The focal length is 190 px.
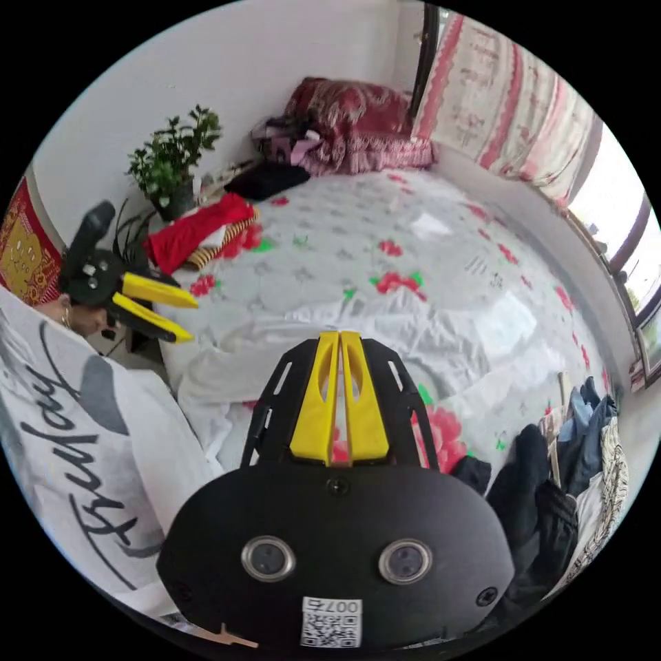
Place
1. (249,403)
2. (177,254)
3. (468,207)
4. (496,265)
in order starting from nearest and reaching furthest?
1. (249,403)
2. (177,254)
3. (496,265)
4. (468,207)

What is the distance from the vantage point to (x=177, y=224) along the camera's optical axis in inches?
20.40

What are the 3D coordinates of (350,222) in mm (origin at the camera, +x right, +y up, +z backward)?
(73, 454, -691)

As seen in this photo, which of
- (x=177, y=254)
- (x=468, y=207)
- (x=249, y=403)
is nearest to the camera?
(x=249, y=403)

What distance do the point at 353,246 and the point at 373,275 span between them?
0.464ft

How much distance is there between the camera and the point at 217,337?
445 millimetres

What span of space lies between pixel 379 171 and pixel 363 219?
0.784 metres

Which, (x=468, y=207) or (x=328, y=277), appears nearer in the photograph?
(x=328, y=277)

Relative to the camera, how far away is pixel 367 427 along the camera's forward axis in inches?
2.56

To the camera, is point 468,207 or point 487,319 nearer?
point 487,319

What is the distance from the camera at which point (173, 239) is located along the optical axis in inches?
19.37

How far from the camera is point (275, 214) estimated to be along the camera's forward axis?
2.265 feet

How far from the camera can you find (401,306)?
1.695 ft

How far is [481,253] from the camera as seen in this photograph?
71.4 cm

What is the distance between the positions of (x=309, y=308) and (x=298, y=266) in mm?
161

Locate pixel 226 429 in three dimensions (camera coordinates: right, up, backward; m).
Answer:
(-0.221, -0.196, -0.345)

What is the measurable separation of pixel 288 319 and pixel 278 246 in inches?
11.81

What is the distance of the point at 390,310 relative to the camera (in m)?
0.509

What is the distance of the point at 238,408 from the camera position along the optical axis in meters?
0.373

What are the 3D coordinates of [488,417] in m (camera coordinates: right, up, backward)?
(0.420, -0.216, -0.389)

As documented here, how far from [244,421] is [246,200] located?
3.097 ft

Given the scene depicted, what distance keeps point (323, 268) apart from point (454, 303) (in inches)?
17.17
